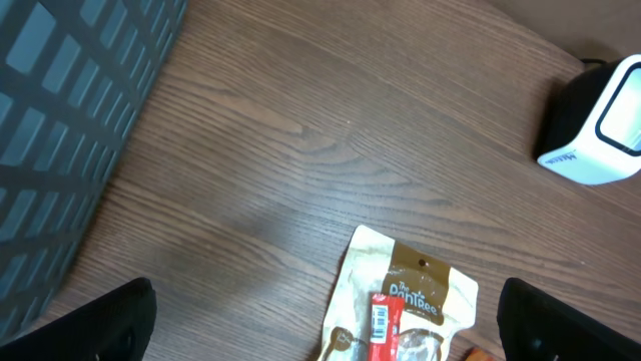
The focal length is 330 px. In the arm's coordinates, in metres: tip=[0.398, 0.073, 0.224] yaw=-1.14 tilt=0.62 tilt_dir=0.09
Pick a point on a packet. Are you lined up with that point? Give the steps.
Packet: pixel (388, 270)
Where the gripper would land if it went straight down: (265, 243)
Gap right in the image ~ 0.119 m
Gap up in the image ~ -0.026 m
Image right, in the arm's axes = (cos(yaw), sin(yaw)) = (cos(-1.14), sin(-1.14)) = (0.418, -0.909)
Image up, in the arm's axes = (-sin(yaw), cos(yaw)) = (0.909, 0.418)
Move = gap right * image right + gap up * image up = 0.119 * (0.418, -0.909) + (-0.026) * (0.909, 0.418) = (0.026, -0.119) m
Target = tip + move = (0.398, 0.073) + (0.026, -0.119) = (0.424, -0.046) m
Distance to move = sqrt(0.026**2 + (-0.119)**2) = 0.122 m
Lined up (within 0.02 m)? 0.122 >= 0.02, so no
